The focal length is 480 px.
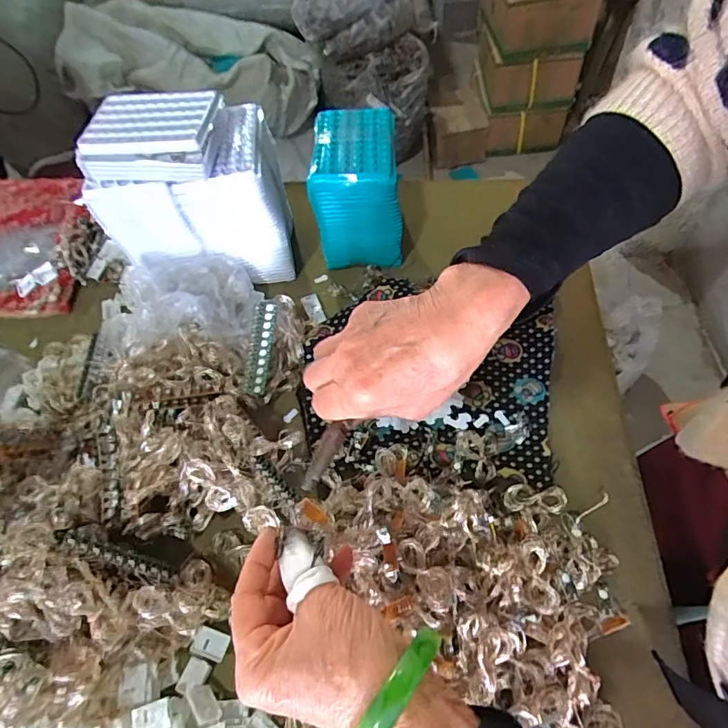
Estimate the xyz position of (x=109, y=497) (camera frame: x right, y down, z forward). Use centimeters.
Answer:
(-22.4, 11.8, 42.3)

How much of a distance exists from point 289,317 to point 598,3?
177.5 centimetres

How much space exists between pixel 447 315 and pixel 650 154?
15.1cm

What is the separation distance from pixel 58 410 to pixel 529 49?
181.1cm

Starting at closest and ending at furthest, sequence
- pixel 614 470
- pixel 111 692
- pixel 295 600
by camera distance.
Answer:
pixel 295 600, pixel 111 692, pixel 614 470

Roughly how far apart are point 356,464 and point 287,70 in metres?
1.603

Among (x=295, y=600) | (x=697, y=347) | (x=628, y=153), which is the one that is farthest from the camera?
(x=697, y=347)

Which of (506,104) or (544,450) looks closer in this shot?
(544,450)

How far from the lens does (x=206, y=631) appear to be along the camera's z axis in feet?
1.284

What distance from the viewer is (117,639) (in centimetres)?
35.1

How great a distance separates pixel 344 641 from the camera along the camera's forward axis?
226mm

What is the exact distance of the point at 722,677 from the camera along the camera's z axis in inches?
12.39

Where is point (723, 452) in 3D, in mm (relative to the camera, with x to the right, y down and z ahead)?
(236, 58, 315)

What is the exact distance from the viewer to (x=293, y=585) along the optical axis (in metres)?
0.256

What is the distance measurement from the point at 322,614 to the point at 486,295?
0.190m

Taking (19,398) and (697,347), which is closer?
(19,398)

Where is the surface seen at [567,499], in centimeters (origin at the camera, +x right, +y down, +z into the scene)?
(18.6, 12.5, 43.9)

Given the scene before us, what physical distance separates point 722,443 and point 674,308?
4.307 ft

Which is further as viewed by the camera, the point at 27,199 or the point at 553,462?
the point at 27,199

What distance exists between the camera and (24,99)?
1301 millimetres

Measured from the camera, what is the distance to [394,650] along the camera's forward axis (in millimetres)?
226

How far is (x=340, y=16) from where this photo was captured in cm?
145.1

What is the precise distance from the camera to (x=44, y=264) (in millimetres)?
620
